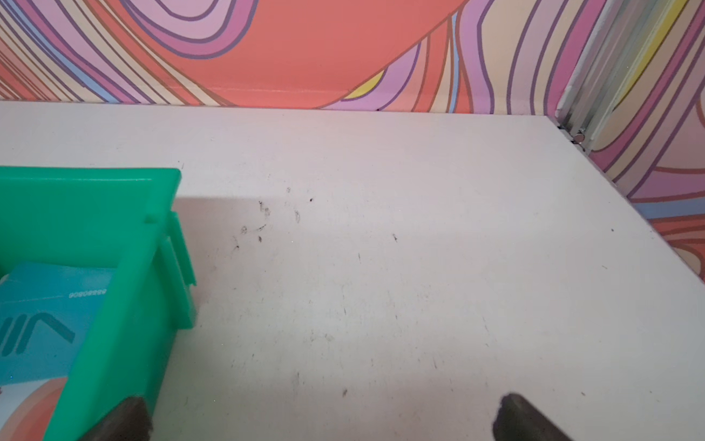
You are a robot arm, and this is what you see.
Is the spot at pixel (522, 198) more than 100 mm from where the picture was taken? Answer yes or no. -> yes
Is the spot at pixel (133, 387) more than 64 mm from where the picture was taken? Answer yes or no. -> yes
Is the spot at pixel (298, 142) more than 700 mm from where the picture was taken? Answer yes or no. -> no
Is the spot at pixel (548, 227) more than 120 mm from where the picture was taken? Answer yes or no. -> yes
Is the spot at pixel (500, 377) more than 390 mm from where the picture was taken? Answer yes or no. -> no
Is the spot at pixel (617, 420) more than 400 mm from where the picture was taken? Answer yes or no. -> no
